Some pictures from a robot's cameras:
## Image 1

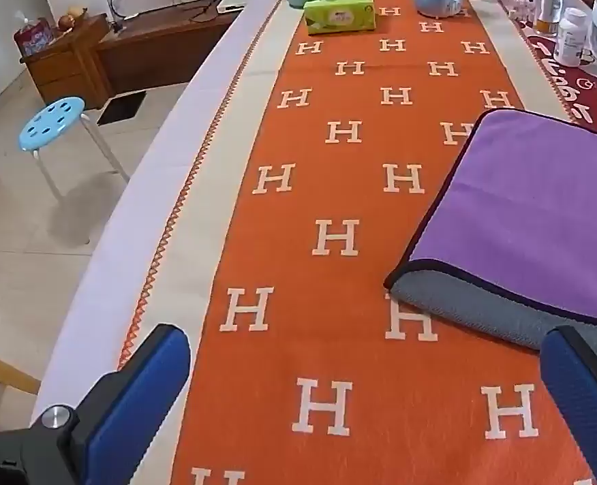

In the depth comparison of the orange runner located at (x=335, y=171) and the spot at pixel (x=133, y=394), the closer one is the spot at pixel (x=133, y=394).
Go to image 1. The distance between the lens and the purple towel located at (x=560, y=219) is 37.7 cm.
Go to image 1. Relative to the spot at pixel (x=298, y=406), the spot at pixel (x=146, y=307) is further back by 8.6 cm.
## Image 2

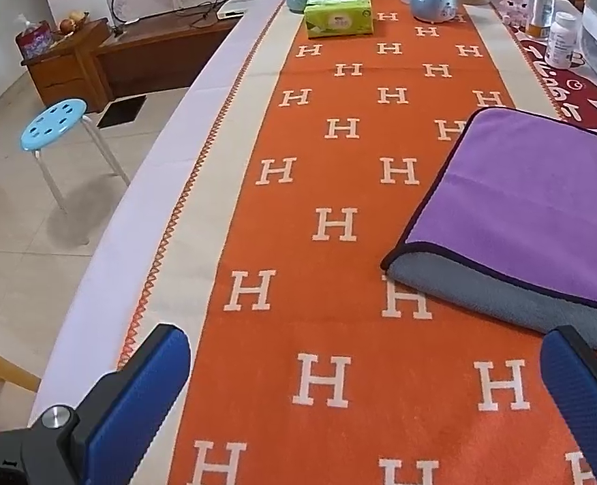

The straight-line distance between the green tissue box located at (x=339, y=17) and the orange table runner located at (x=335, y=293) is 59.1 cm.
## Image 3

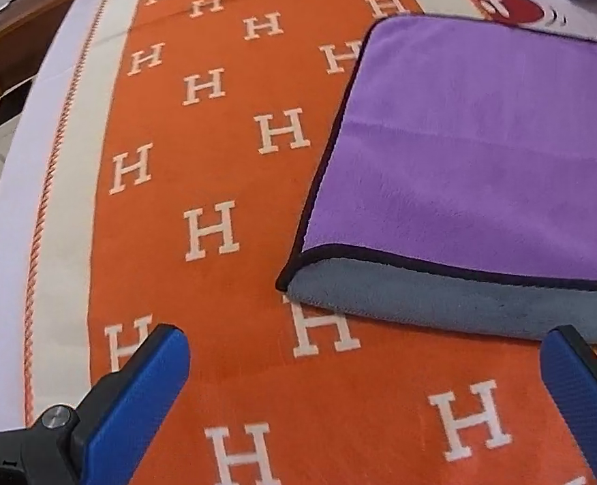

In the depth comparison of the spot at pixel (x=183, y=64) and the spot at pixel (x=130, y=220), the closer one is the spot at pixel (x=130, y=220).
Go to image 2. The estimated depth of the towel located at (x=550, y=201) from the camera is 40.7 cm.
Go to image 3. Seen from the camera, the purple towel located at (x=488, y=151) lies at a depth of 31.2 cm.
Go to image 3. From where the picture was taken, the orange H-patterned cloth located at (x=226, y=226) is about 33.0 cm away.
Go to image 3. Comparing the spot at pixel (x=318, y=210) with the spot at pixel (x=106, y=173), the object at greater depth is the spot at pixel (x=106, y=173).
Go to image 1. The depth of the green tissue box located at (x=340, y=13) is 69.7 cm.
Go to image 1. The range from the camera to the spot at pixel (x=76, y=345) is 39.2 cm.
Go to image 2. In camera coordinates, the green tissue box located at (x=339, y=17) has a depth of 72.8 cm.
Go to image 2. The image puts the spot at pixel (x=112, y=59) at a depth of 219.3 cm.
